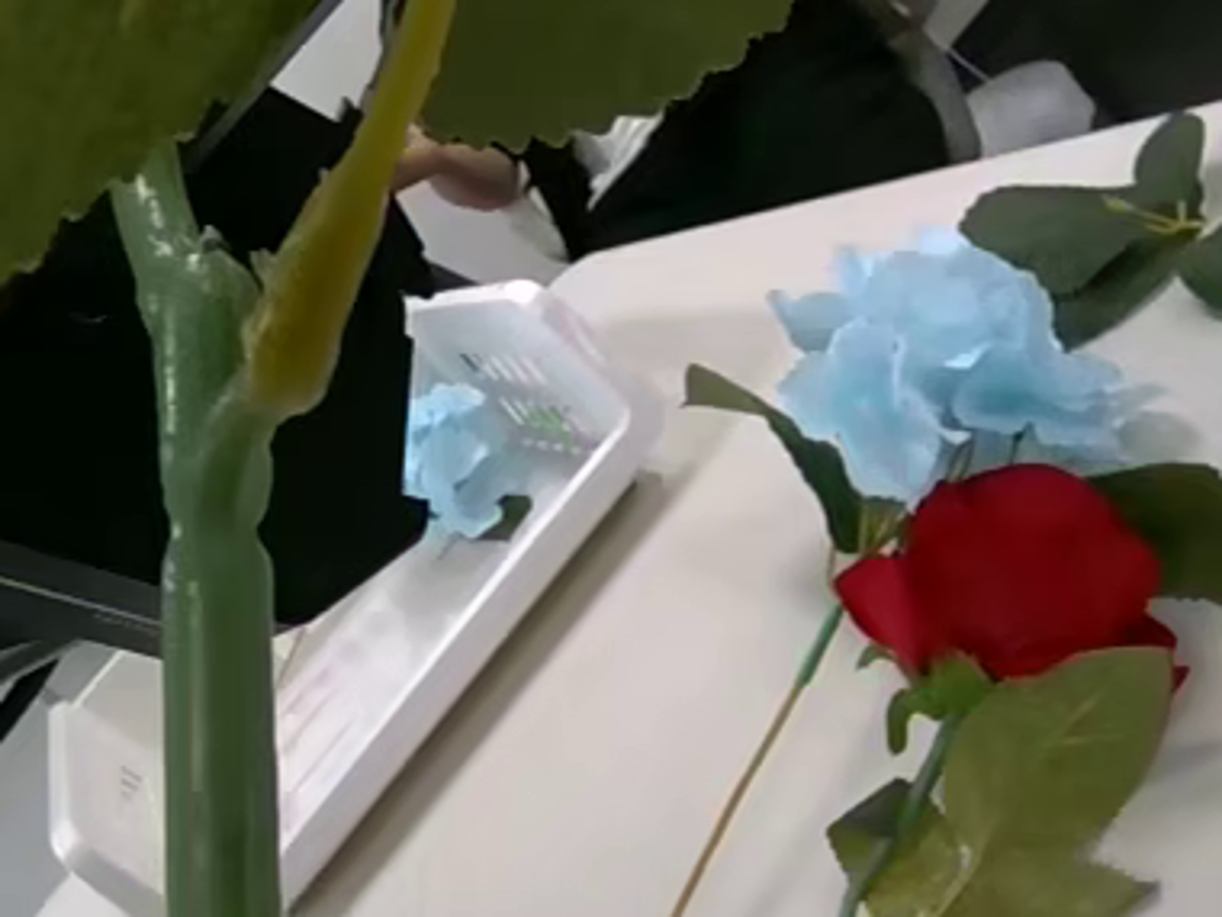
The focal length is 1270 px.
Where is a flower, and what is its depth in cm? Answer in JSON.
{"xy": [1021, 567], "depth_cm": 32.6}
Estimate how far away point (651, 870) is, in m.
0.45
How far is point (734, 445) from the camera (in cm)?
62.3
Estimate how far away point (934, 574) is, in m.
0.33
